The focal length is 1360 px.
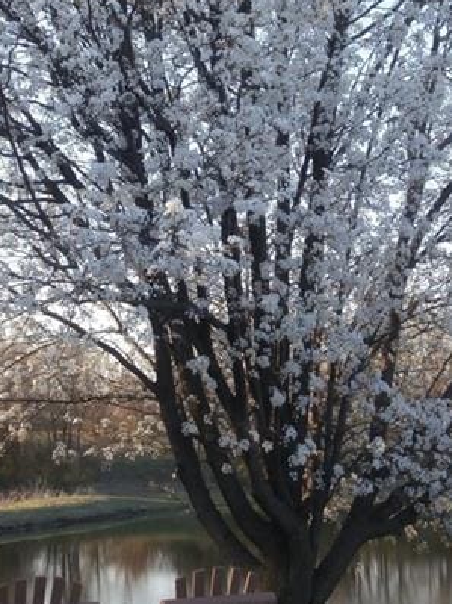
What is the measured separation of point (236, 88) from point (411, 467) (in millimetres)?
2370

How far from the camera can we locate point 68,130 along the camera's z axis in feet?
25.4

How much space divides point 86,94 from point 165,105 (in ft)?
1.46

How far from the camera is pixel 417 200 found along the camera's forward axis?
8.02m

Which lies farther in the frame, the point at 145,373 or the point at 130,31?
the point at 145,373

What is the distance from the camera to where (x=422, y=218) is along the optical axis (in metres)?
7.83

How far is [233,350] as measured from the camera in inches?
310

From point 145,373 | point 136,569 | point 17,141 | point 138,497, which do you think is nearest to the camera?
point 17,141

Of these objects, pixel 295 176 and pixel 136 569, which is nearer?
pixel 295 176

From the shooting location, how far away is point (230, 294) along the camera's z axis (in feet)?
25.9

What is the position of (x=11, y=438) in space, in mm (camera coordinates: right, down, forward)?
(-1584, 1002, 10090)

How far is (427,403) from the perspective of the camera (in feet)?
25.6

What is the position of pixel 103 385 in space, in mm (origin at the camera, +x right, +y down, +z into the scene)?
(-892, 604, 9939)

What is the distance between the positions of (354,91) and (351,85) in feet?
0.19

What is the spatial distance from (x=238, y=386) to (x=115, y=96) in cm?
200

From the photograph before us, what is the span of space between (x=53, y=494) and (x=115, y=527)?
6.42 feet

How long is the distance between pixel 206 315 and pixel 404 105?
164cm

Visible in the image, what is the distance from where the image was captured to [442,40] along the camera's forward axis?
819cm

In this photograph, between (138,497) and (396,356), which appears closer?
(396,356)

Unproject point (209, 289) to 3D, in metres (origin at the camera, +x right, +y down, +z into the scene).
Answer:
(-0.09, -0.07, 7.70)

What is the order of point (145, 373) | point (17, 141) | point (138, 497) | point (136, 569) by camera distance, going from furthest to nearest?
point (138, 497) → point (136, 569) → point (145, 373) → point (17, 141)

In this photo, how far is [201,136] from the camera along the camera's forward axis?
24.5 feet

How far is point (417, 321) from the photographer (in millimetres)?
8279
